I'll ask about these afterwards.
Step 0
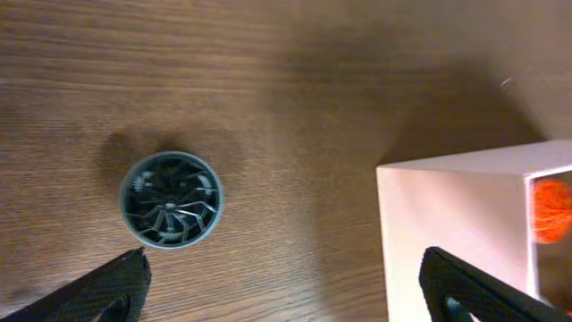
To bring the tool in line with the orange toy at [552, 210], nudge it right.
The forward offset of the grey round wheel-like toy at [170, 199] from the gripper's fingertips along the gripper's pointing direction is 6.4cm.
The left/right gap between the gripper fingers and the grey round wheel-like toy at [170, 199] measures 6.4cm left.
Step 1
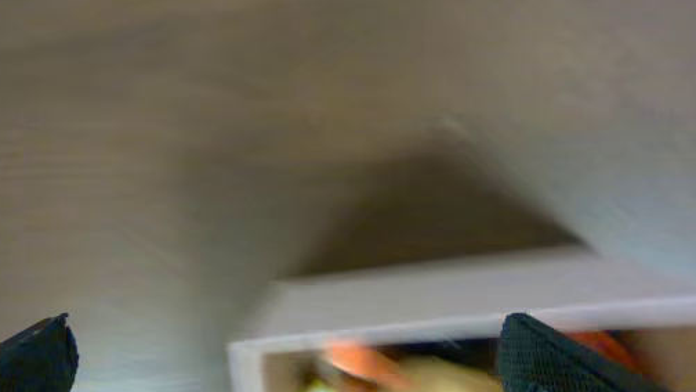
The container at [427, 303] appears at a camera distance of 21.5cm.
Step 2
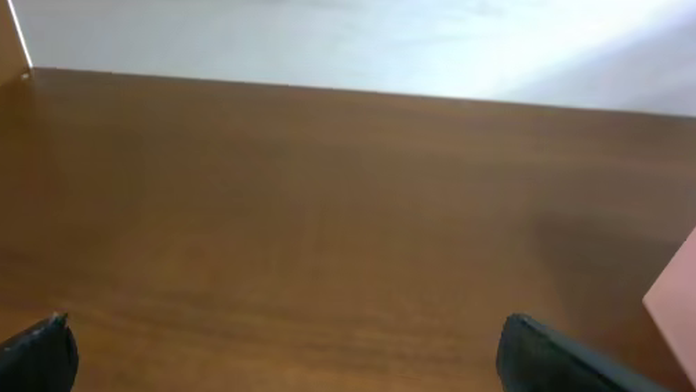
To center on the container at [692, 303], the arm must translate right.
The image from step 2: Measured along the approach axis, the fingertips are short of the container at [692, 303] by 14.7cm.
